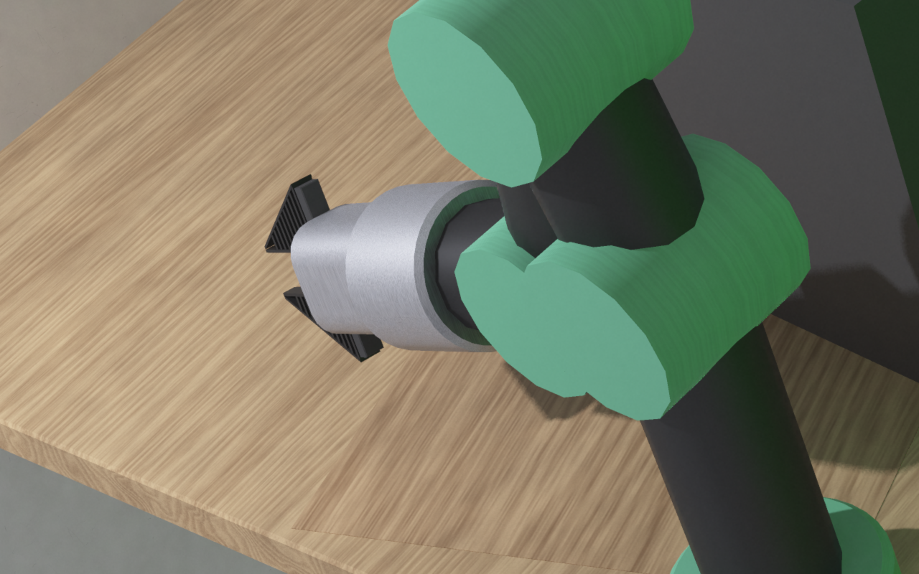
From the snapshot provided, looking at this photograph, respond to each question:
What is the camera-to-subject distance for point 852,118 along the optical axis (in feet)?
3.452

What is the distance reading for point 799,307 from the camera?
1195 mm

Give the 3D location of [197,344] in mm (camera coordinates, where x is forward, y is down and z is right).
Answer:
(1372, 31, -144)

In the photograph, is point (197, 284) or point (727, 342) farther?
point (197, 284)

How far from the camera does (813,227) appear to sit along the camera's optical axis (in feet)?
3.731

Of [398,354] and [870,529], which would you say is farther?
[398,354]

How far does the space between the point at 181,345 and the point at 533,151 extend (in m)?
0.546

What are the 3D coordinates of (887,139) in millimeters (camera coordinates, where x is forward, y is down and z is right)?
(1041, -61, 178)

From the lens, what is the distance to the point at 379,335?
110.4cm

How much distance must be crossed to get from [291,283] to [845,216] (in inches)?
15.19

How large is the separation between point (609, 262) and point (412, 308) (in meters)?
0.179

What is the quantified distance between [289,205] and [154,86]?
473 mm

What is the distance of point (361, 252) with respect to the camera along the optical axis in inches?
42.84

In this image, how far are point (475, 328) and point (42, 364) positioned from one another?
1.385 feet

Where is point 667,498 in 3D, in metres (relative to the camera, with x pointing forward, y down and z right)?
(1.145, 0.097, 0.095)

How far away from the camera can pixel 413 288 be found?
1.056m

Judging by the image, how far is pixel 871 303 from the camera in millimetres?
1138

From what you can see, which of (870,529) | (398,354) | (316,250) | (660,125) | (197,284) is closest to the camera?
(660,125)

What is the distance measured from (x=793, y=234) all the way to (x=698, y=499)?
0.117 m

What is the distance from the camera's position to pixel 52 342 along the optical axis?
142.3 cm

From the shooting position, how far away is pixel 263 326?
1.364 m

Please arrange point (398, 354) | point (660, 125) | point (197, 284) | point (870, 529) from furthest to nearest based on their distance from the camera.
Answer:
point (197, 284) > point (398, 354) > point (870, 529) > point (660, 125)

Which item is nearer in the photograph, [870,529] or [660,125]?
[660,125]
